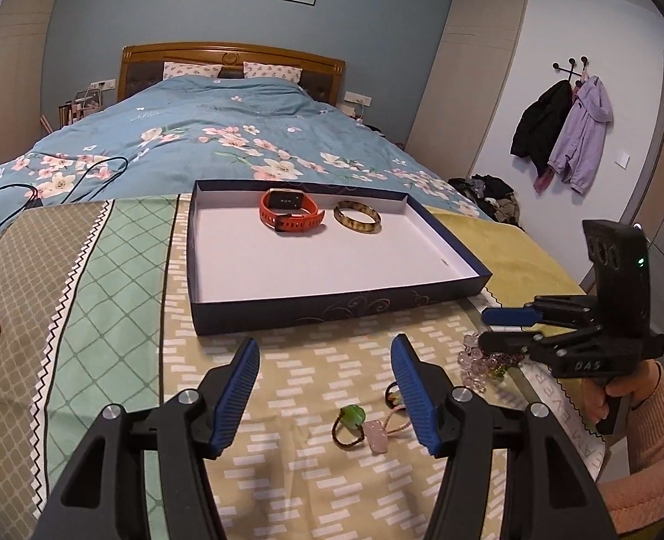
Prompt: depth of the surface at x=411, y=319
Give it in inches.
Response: Approximately 9.5 in

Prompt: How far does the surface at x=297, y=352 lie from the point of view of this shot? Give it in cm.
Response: Approximately 18.5 cm

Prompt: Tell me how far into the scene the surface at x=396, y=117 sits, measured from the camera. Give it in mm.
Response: Approximately 2380 mm

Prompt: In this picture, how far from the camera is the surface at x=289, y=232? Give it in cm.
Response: Approximately 29.1 cm

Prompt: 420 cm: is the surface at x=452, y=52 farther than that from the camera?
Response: No

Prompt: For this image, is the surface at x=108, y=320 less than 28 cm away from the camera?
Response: Yes

